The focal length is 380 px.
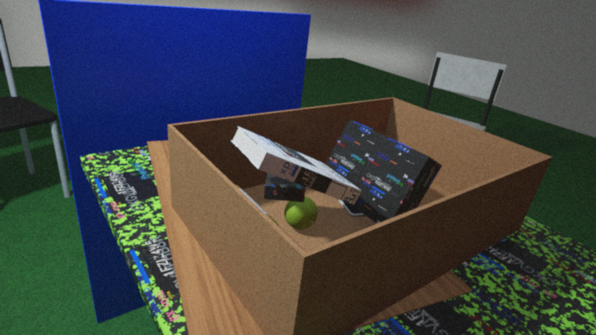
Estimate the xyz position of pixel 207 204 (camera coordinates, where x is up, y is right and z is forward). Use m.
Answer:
(-0.056, -0.137, 0.572)

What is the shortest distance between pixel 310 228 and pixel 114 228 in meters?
0.349

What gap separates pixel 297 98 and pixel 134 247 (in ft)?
3.145

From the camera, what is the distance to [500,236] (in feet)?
2.419

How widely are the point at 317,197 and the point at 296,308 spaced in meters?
0.416

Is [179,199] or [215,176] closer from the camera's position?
[215,176]

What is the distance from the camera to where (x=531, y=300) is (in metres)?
0.610

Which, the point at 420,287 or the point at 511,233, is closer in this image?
the point at 420,287

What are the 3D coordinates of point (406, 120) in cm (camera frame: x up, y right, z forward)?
(12.1, 27.9, 97.2)

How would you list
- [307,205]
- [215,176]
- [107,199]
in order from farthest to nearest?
[107,199] → [307,205] → [215,176]

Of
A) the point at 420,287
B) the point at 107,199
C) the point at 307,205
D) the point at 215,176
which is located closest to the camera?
the point at 215,176

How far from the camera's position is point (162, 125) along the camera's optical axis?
1.173 metres

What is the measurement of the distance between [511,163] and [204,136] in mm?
624

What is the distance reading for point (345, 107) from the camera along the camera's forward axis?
897 mm

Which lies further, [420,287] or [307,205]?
[307,205]

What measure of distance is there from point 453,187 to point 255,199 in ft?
1.553

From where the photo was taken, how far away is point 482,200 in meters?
0.602

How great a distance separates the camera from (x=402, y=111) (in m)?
0.975

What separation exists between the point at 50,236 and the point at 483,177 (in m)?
1.809

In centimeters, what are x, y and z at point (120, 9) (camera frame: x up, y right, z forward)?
(40.9, -45.9, 97.4)

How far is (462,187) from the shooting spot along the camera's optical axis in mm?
878

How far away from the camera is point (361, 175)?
2.460ft

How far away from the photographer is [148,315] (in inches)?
54.88
